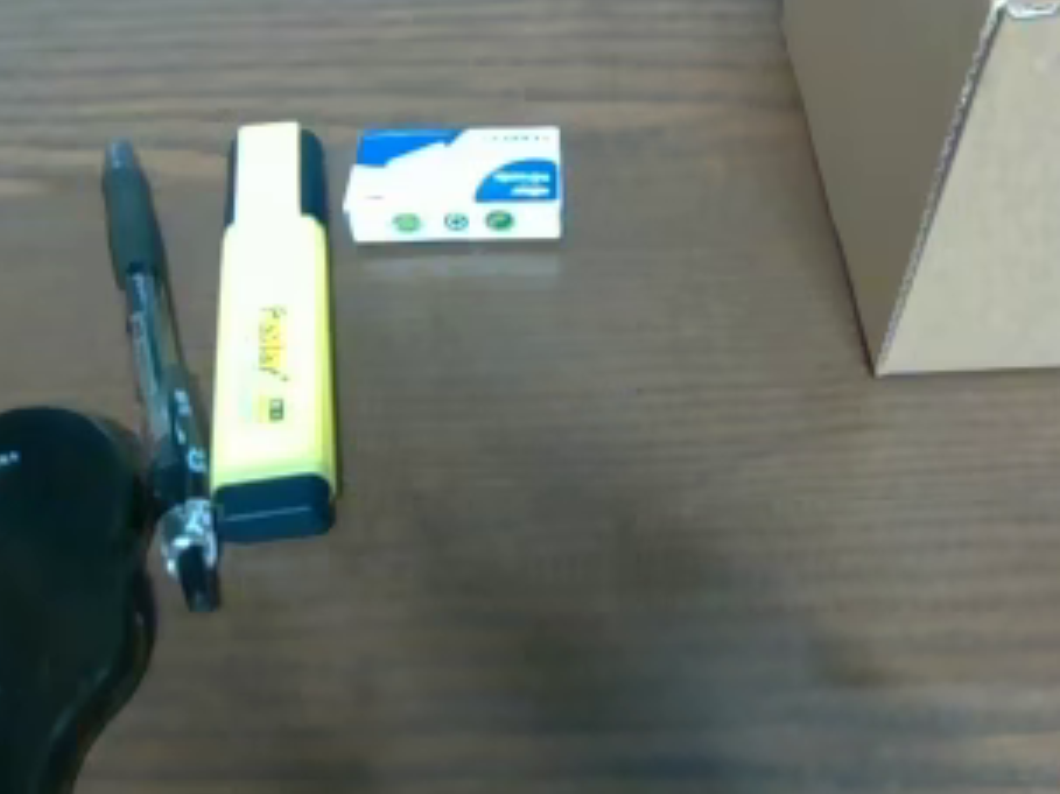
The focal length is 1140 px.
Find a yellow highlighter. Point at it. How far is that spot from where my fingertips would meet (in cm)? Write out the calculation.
Where the fingertips would meet: pixel (524, 749), depth: about 9.5 cm
Yellow highlighter: pixel (271, 334), depth: about 25.2 cm
Forward = object depth - fingertip depth = 25.2 - 9.5 = 15.7 cm
Right of the fingertips: about -5.8 cm
Down from the fingertips: about -3.7 cm
Straight-line distance = sqrt(forward^2 + right^2 + down^2) = sqrt(15.7^2 + (-5.8)^2 + (-3.7)^2) = 17.1 cm
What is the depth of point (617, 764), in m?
0.207
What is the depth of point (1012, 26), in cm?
18.1
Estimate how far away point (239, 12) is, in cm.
35.0
